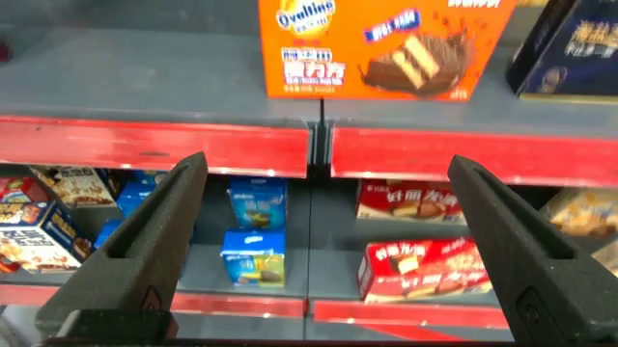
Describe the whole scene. Grey store shelves with red front edges hold boxes of packaged snacks in orange, red, blue and other colours. Some spaces on the shelves are empty. Two dark gripper fingers reach in from the lower left and lower right.
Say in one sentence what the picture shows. A robot gripper is facing grey shelves with red edges that are stocked with colourful snack boxes.
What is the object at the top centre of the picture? An orange Ovaltine snack box
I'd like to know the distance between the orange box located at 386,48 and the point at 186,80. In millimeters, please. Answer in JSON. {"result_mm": 177}
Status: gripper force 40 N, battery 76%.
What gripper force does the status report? 40 N
